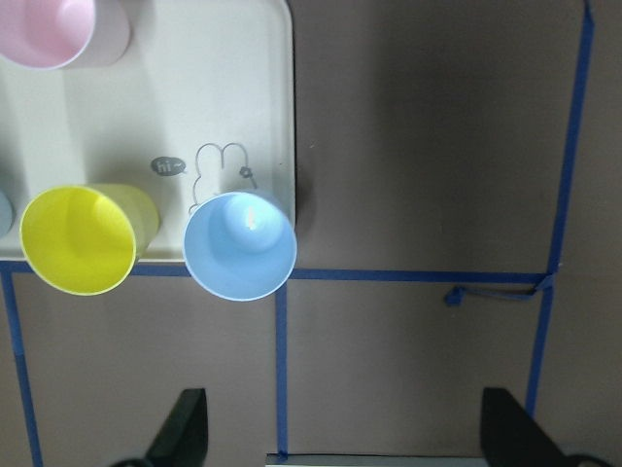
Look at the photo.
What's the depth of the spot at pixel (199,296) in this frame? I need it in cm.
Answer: Around 40.2 cm.
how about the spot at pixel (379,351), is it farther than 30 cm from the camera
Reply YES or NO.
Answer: YES.
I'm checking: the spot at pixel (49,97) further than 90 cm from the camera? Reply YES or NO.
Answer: NO.
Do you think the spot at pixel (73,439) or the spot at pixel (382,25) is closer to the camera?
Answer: The spot at pixel (382,25).
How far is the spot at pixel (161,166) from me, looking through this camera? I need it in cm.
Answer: Around 37.1 cm.
